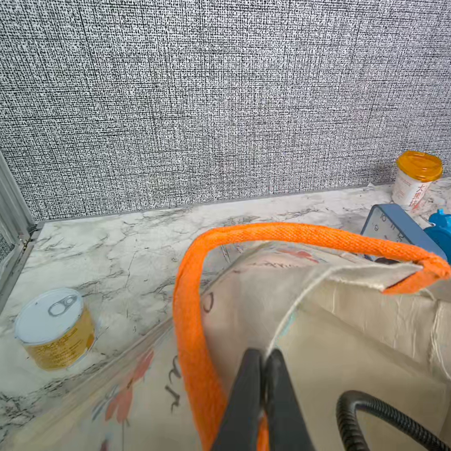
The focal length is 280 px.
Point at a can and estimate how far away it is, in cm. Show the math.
Location: (54, 331)
Opposite edges: (34, 298), (79, 357)
Size in the image = √((79 - 34)² + (357 - 298)²) = 74 px
Real size ≈ 9.1 cm
Distance = focal length · real size / size in the image = 280 · 9.1 / 74 = 34.4 cm
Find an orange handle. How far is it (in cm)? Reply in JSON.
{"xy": [204, 391], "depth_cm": 9.4}
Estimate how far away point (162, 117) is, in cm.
55.3
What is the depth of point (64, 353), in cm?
35.0
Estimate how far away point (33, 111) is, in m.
0.49
